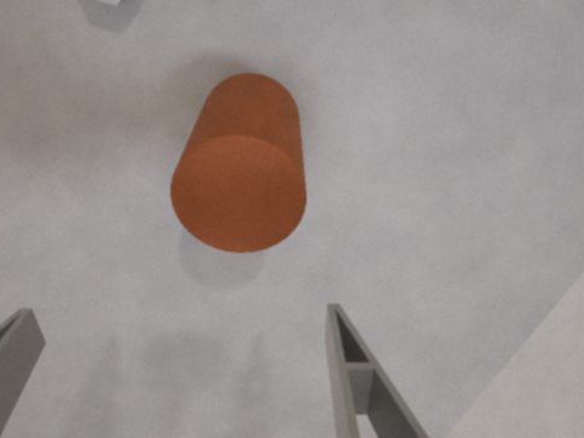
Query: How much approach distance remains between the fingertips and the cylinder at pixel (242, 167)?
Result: 42 mm.
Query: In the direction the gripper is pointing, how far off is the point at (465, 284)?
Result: 121 mm.
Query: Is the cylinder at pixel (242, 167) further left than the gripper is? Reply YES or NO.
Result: NO.
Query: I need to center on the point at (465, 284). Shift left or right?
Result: Right.
